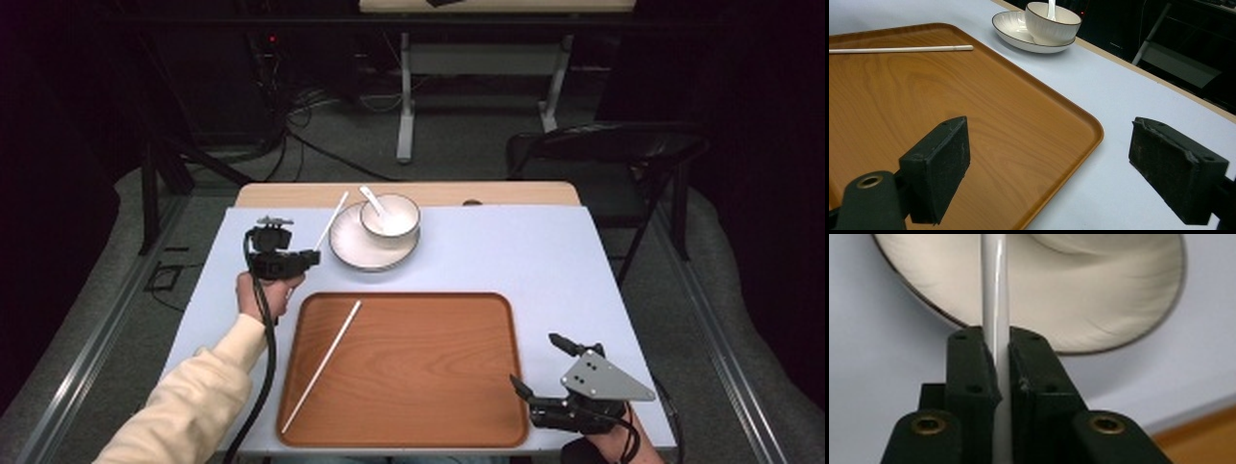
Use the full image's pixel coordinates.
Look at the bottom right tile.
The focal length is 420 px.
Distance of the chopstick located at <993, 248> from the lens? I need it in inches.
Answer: 4.0 in
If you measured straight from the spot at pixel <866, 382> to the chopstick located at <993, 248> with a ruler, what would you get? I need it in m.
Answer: 0.102 m
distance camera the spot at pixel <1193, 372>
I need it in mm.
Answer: 247 mm
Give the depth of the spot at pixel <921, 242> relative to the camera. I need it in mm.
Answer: 216 mm
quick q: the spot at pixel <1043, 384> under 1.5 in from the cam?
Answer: no
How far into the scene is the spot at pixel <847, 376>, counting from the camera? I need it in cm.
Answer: 17.0 cm
